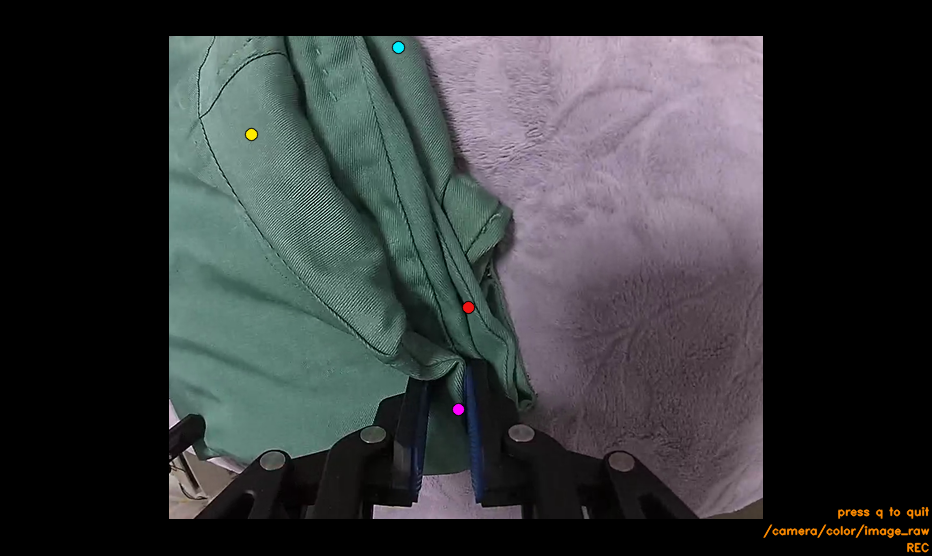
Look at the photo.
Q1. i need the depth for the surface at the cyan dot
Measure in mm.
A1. 92

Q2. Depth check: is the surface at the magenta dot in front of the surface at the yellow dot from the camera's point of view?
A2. no

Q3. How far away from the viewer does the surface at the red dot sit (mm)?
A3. 109

